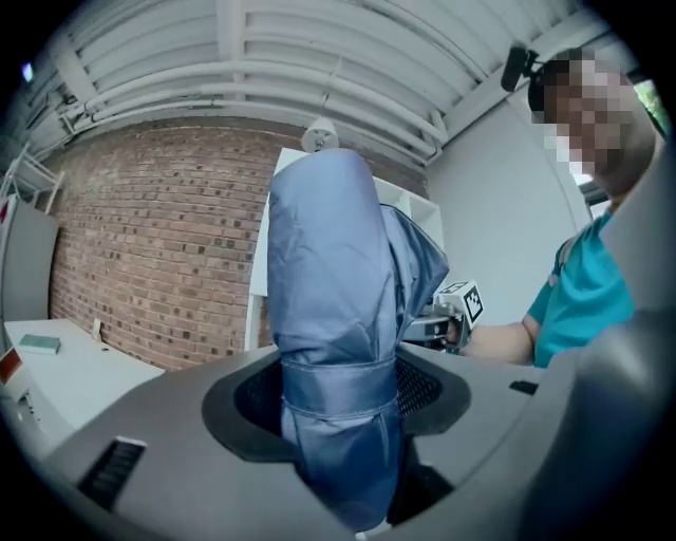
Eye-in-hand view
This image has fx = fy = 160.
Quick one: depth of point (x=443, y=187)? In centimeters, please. 121.4
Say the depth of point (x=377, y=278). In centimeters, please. 8.5
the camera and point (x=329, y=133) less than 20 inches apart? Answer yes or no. no
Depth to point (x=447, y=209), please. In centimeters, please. 118.1
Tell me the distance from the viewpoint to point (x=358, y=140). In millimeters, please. 1136
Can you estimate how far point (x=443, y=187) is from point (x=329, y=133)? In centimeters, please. 114.0
